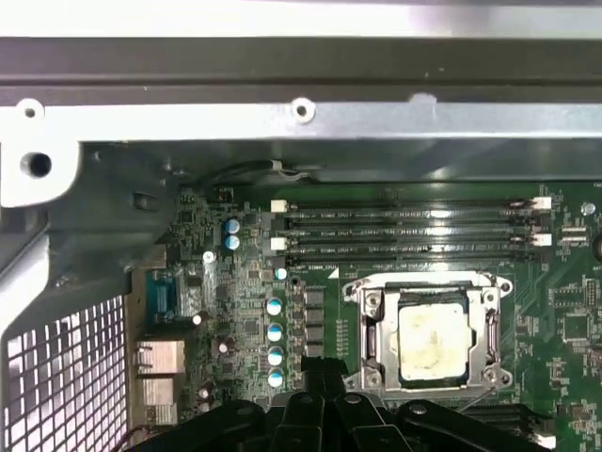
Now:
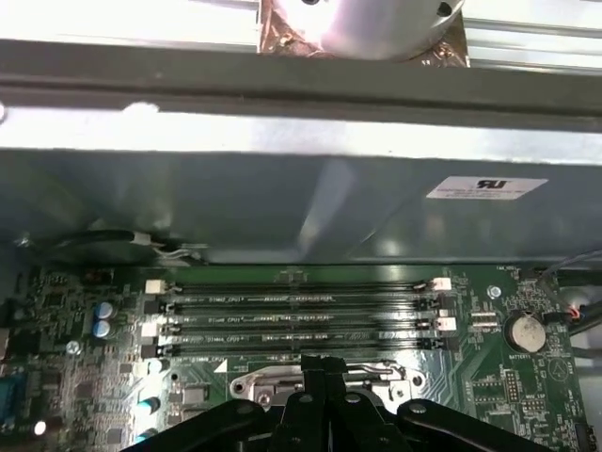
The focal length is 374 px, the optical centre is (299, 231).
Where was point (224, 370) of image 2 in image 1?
[336, 276]
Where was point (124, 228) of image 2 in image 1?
[264, 158]
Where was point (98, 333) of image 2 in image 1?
[230, 246]
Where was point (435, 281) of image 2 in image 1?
[535, 200]
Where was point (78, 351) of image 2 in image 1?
[213, 260]
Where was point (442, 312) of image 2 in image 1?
[535, 228]
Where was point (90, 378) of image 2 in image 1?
[225, 281]
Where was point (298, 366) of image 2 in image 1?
[400, 275]
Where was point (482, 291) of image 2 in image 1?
[575, 208]
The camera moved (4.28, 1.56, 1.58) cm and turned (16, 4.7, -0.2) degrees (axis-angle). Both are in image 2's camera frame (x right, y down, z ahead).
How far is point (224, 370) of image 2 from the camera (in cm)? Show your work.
In image 1: (336, 276)
Lens distortion: small
Corrected for the turn = (336, 276) rotated by (-16, -4.7, 0.2) degrees = (306, 388)
Shift in x = 306 − 224 = 82 px
Pixels from centre = 306 − 299 = 7 px
Depth = (focal length × move right − pixels from centre × move ahead) ÷ shift = (374 × 4.28 − 7 × 1.58) ÷ 82 = (1600.72 − 11.06) ÷ 82 = 1589.66 ÷ 82 = 19.4 cm
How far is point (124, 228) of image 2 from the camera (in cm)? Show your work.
In image 1: (264, 158)
Lens distortion: small
Corrected for the turn = (264, 158) rotated by (-16, -4.7, 0.2) degrees = (233, 263)
Shift in x = 233 − 124 = 109 px
Pixels from centre = 233 − 299 = -66 px
Depth = (focal length × move right − pixels from centre × move ahead) ÷ shift = (374 × 4.28 − (-66) × 1.58) ÷ 109 = (1600.72 − (-104.28)) ÷ 109 = 1705 ÷ 109 = 15.6 cm
